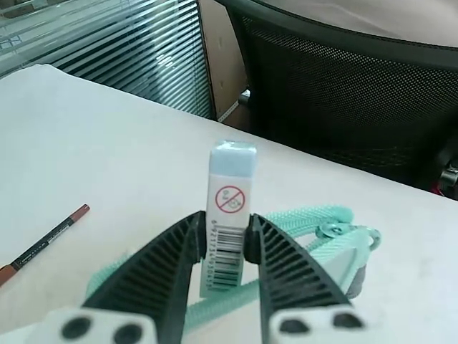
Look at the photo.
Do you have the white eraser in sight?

yes

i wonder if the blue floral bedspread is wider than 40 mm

blue floral bedspread not found

